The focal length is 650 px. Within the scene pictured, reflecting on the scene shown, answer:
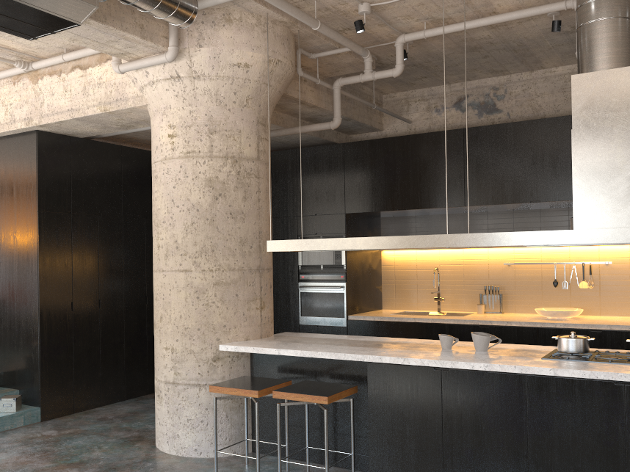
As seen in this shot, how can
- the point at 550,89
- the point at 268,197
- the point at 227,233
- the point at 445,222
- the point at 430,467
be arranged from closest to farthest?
the point at 430,467, the point at 227,233, the point at 268,197, the point at 550,89, the point at 445,222

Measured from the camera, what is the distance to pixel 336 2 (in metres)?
5.55

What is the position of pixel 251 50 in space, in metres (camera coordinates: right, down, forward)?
(-0.52, -1.52, 5.35)

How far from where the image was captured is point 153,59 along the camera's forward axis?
5.18 m

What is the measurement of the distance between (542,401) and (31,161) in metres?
5.43

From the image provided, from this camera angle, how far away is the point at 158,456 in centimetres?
539

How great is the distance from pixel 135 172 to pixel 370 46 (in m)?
3.20

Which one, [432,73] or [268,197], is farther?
[432,73]

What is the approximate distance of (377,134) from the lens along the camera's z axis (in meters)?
8.75

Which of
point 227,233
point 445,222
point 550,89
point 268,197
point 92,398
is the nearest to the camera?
point 227,233

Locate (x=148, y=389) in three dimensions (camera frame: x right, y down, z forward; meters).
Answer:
(-2.04, 1.89, 7.91)

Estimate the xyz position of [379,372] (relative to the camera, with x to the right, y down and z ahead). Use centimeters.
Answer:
(45, 95, 453)

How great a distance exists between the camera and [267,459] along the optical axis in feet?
17.3

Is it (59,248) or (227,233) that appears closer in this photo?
(227,233)

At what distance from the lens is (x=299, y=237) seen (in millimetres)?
8131

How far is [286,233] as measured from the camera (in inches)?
324

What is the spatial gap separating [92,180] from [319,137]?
2.82m

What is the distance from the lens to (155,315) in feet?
18.6

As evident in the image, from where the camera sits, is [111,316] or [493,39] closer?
[493,39]

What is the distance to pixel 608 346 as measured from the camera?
6327 millimetres

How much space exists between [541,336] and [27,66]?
577cm

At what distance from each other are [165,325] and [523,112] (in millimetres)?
4914

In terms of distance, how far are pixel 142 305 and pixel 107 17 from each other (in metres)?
4.07
